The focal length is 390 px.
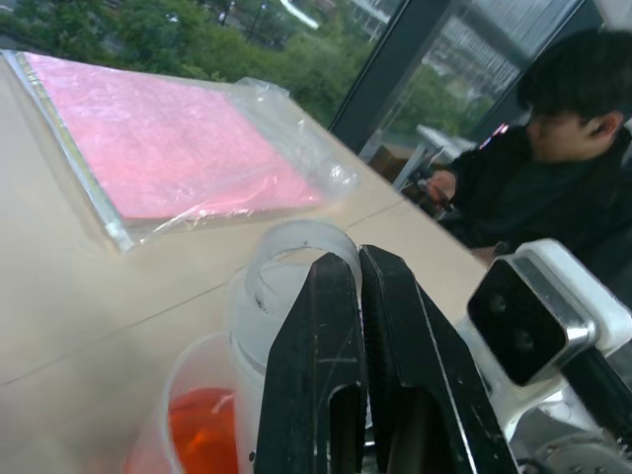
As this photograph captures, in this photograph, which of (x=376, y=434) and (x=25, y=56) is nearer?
(x=376, y=434)

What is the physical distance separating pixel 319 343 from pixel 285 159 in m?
0.508

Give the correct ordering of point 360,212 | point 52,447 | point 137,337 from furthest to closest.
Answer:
point 360,212, point 137,337, point 52,447

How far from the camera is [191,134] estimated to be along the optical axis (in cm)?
46.6

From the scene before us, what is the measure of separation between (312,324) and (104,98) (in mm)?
466

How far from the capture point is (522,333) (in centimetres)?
14.3

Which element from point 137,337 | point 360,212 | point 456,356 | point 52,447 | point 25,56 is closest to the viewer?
point 456,356

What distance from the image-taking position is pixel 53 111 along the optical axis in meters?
0.382

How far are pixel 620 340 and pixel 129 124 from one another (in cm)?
45.1

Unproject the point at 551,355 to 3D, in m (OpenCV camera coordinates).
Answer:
(0.082, 0.041, 0.133)

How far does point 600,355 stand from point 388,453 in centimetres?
10.8

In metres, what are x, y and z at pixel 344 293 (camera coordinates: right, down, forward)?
(0.005, 0.010, 0.073)

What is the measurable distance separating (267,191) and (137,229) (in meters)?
0.176

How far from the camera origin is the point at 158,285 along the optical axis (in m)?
0.315

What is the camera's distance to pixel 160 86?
0.517 meters

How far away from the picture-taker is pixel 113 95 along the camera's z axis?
1.445ft

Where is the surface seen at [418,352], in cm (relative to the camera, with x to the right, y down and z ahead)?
(1.7, 1.8, 6.3)

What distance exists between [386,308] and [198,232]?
1.121 feet

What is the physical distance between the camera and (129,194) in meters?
0.356

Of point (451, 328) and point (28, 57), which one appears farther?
point (28, 57)

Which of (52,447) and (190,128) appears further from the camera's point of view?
(190,128)

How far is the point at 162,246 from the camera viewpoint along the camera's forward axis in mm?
348

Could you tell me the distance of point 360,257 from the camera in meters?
0.093
